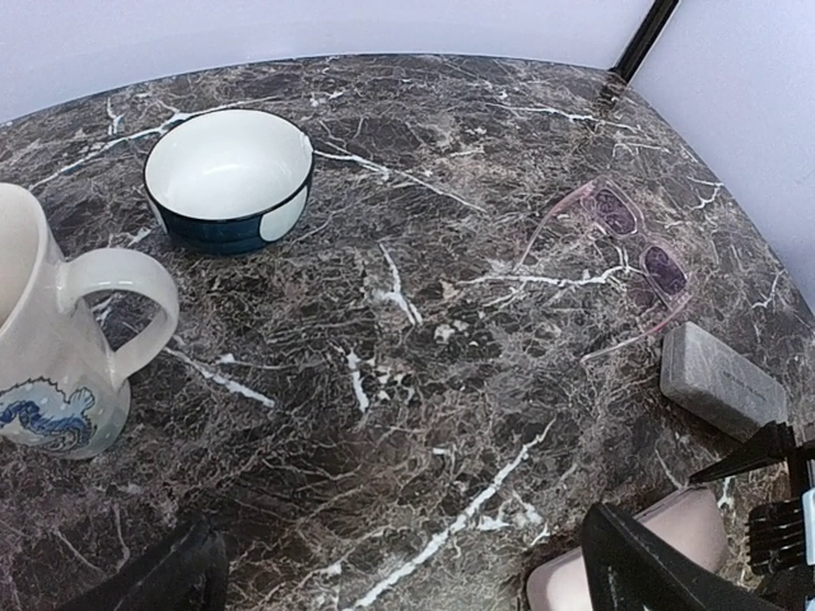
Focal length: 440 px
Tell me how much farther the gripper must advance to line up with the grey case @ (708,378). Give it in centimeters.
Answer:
18.1 cm
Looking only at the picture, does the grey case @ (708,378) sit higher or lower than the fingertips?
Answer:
higher
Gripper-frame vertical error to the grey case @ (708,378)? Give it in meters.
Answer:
down 0.084 m
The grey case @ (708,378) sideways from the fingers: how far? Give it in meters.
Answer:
right 0.251 m
